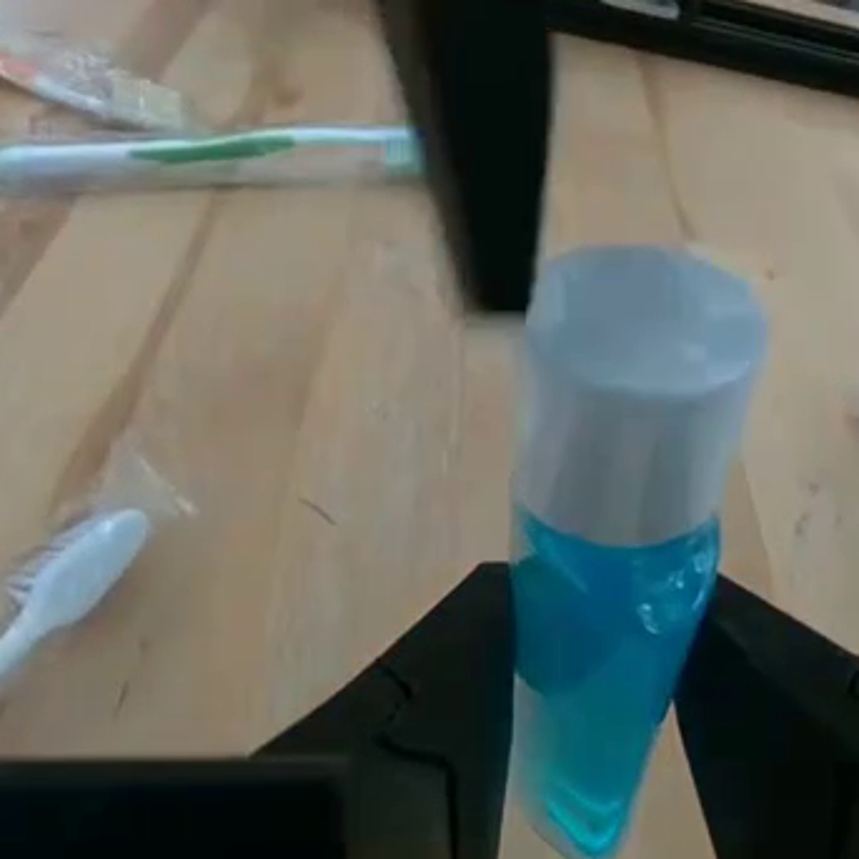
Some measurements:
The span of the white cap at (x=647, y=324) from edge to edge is 0.02 metres.
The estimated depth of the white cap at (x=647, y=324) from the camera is 0.07 metres.
